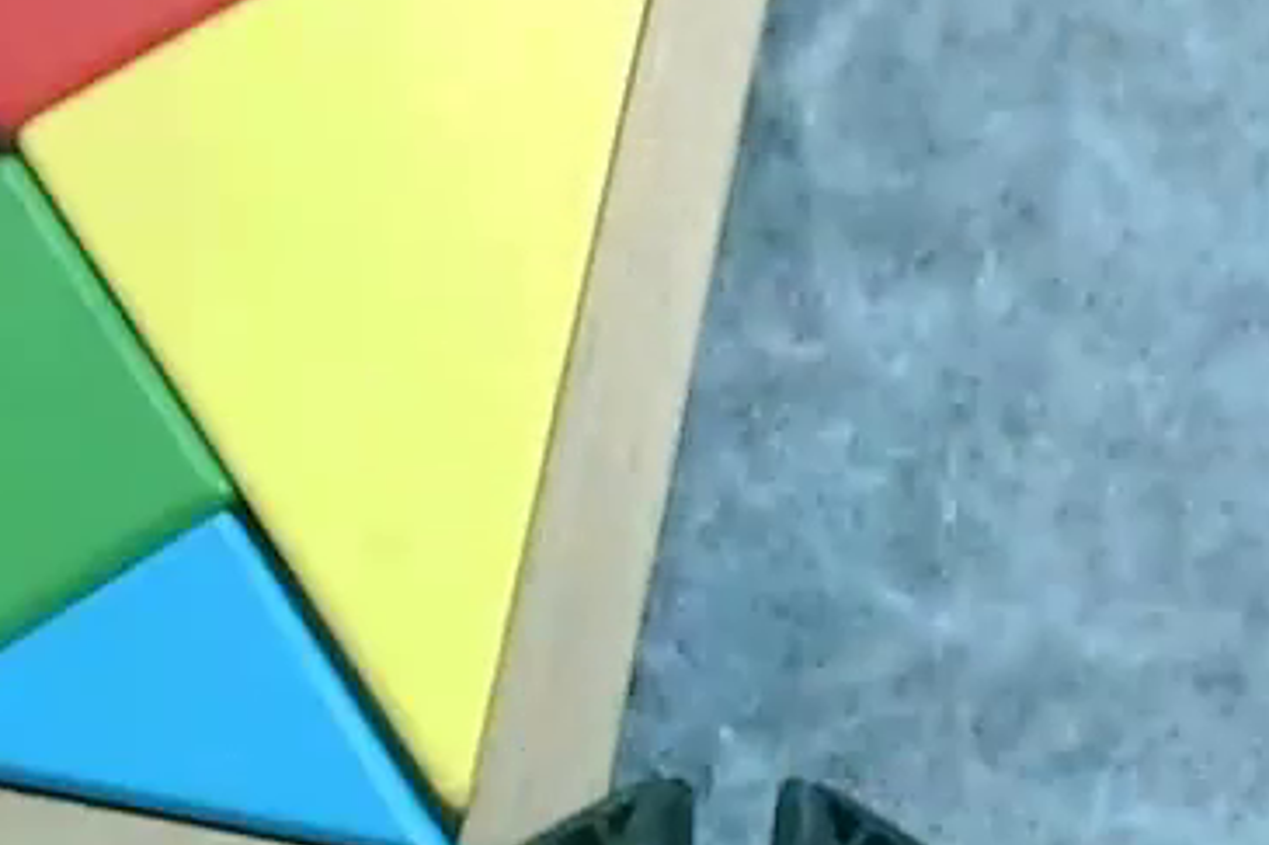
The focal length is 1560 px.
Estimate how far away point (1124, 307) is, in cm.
14.1
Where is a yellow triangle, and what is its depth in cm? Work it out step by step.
Pixel: (335, 196)
Opposite edges: (28, 158), (578, 281)
Size in pixels = √((578 - 28)² + (281 - 158)²) = 564 px
Physical size ≈ 4.6 cm
Depth = focal length × physical size / size in pixels = 1560 × 4.6 / 564 = 12.7 cm
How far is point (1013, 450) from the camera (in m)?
0.138
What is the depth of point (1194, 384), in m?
0.140
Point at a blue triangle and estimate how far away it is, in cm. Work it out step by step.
Pixel: (179, 693)
Opposite edges: (154, 809), (210, 518)
Size in pixels = √((210 - 154)² + (809 - 518)²) = 296 px
Physical size ≈ 2.3 cm
Depth = focal length × physical size / size in pixels = 1560 × 2.3 / 296 = 12.1 cm
